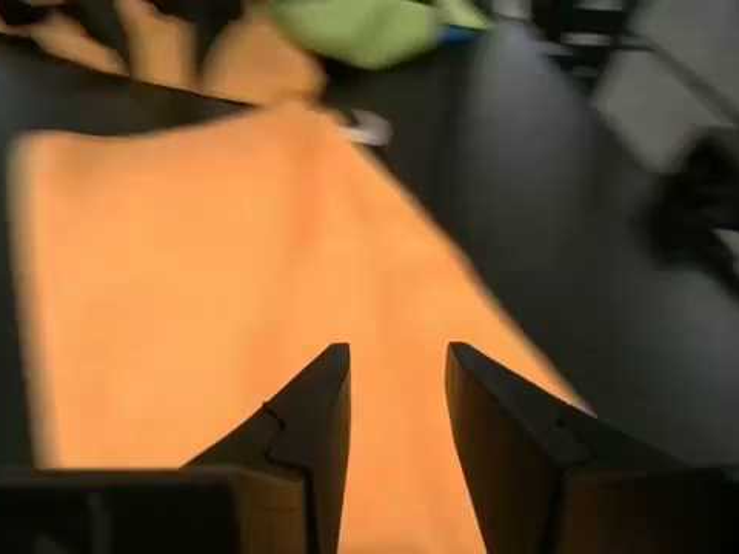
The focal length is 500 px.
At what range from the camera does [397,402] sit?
209 mm

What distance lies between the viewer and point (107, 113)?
13.38 inches

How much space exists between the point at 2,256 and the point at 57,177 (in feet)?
0.213

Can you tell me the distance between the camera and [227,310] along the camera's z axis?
0.233 metres

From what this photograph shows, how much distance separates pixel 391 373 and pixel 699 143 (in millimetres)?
220

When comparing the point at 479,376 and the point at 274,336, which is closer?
the point at 479,376

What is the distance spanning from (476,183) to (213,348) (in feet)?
0.626

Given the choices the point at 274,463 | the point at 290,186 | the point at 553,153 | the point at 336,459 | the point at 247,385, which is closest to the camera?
the point at 274,463

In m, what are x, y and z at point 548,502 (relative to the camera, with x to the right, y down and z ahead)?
(0.023, 0.028, 0.063)

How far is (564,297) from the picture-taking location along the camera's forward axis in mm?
257

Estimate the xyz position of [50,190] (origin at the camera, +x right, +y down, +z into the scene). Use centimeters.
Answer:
(-18.5, -5.1, 28.2)

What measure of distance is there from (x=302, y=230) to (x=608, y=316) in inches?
6.48

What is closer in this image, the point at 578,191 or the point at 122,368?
the point at 122,368

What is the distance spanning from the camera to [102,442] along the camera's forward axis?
18.5cm

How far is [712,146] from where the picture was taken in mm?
277

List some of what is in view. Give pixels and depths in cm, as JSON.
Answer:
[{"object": "cloth", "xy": [199, 277], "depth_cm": 24.5}]

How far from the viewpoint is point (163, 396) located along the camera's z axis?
20.0cm

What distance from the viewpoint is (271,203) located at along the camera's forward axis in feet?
0.941
